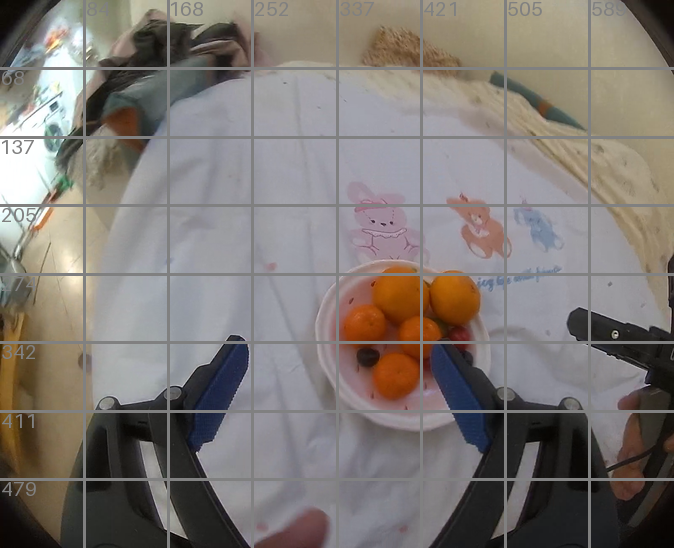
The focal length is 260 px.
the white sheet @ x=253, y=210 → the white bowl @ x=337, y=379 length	24 centimetres.
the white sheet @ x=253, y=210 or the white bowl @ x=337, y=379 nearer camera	The white bowl.
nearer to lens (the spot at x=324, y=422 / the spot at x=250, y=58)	The spot at x=324, y=422.
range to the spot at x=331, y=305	27 centimetres.
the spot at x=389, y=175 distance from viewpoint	42 centimetres.
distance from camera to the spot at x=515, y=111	73 centimetres.
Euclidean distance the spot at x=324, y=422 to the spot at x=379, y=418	5 centimetres.
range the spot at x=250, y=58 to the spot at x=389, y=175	102 centimetres.
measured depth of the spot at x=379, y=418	19 centimetres.
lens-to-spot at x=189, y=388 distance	7 centimetres.
